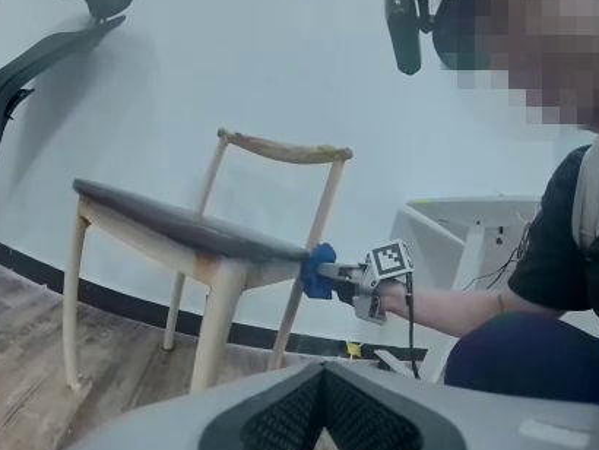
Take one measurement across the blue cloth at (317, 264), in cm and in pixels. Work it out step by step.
Actual size ≈ 10.8 cm
Endpoints: (315, 296), (319, 246)
Size in the image = √((319 − 315)² + (296 − 246)²) = 50 px
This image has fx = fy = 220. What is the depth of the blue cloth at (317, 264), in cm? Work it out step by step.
Depth = focal length × actual size / size in the image = 220 × 10.8 / 50 = 47.5 cm
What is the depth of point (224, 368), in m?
0.608
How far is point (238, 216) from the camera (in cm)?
72.7
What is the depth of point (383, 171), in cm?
89.6
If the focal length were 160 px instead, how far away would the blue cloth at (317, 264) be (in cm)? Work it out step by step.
Depth = focal length × actual size / size in the image = 160 × 10.8 / 50 = 34.6 cm
